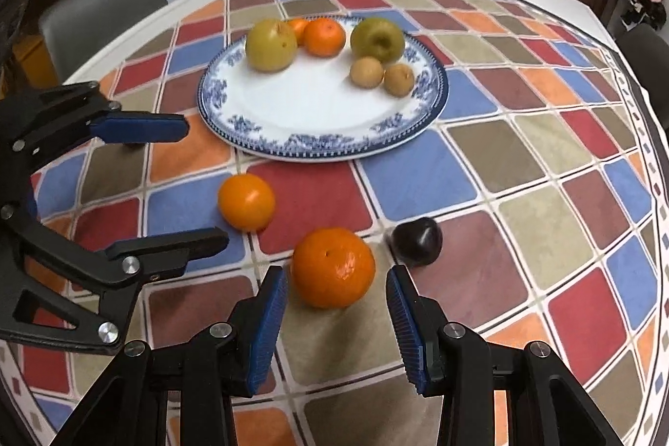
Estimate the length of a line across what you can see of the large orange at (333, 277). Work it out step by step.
Real size: about 3.8 cm
Edges: (330, 227), (336, 308)
Size in the image = sqrt((336 - 330)^2 + (308 - 227)^2) = 81 px
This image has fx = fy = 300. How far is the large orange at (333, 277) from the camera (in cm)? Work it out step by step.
Distance from the camera = focal length * real size / size in the image = 300 * 3.8 / 81 = 14.1 cm
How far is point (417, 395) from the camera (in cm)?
12.3
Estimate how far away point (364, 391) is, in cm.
12.5
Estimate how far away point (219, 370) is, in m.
0.063
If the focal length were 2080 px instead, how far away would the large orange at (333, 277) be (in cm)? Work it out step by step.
Distance from the camera = focal length * real size / size in the image = 2080 * 3.8 / 81 = 97.6 cm
